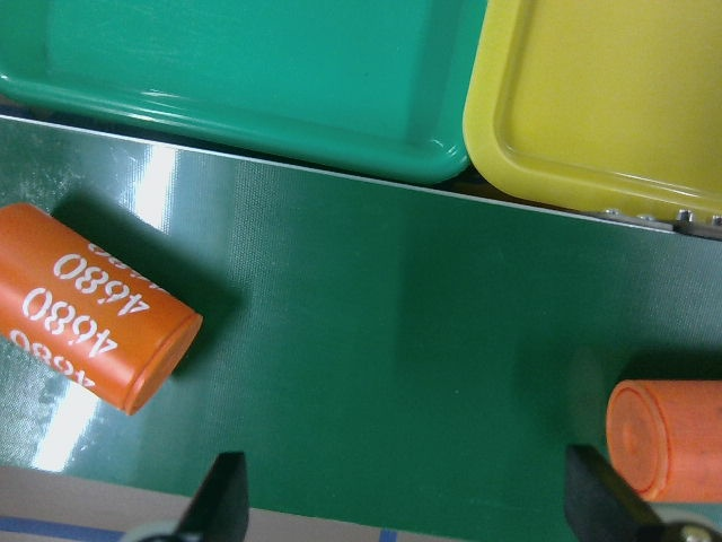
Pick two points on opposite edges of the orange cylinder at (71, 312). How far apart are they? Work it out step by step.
True size ≈ 4.4 cm
Edges: (41, 358), (110, 255)
Apparent size = √((110 − 41)² + (358 − 255)²) = 124 px
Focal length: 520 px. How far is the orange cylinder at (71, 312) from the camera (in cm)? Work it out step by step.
Distance from the camera = focal length × true size ÷ apparent size = 520 × 4.4 ÷ 124 = 18.5 cm
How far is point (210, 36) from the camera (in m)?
0.271
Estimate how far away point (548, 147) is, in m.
0.277
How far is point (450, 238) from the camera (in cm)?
21.5
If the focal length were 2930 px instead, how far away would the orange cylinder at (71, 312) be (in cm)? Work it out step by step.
Distance from the camera = focal length × true size ÷ apparent size = 2930 × 4.4 ÷ 124 = 104.0 cm
